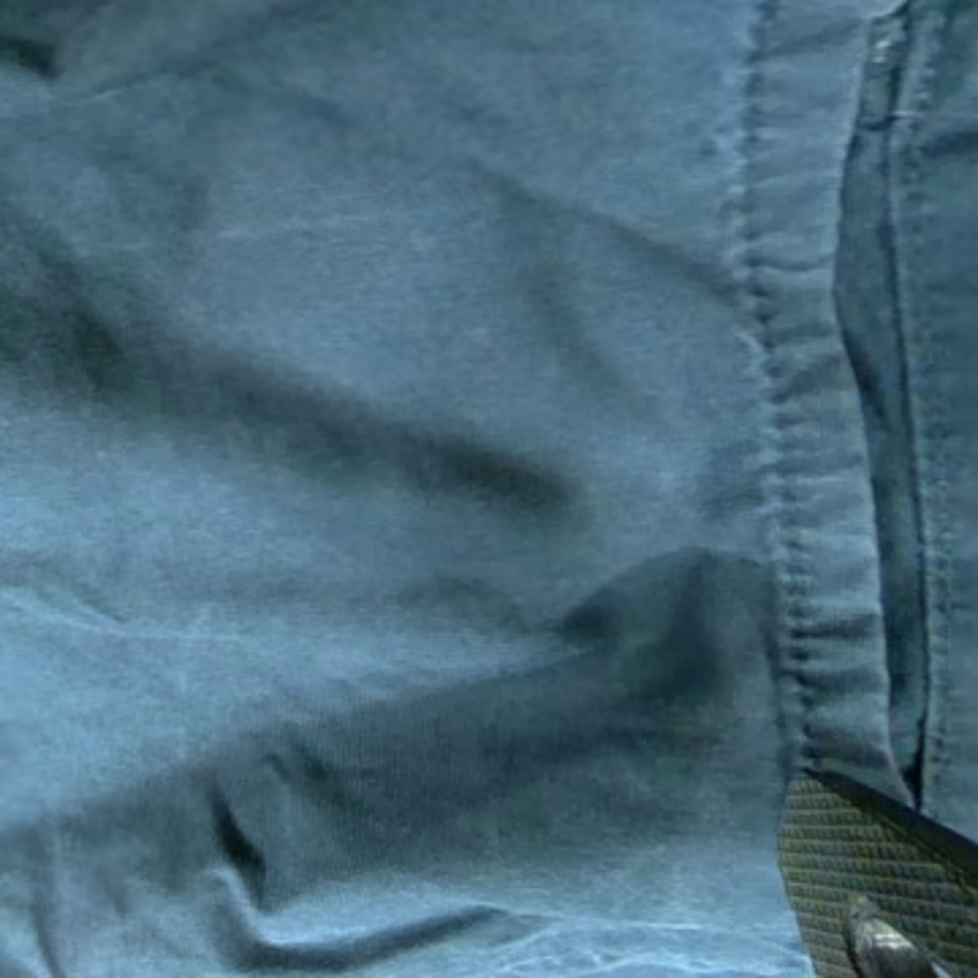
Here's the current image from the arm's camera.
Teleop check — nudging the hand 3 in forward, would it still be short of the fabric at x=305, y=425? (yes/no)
no

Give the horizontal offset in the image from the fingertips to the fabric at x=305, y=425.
left: 1.0 cm

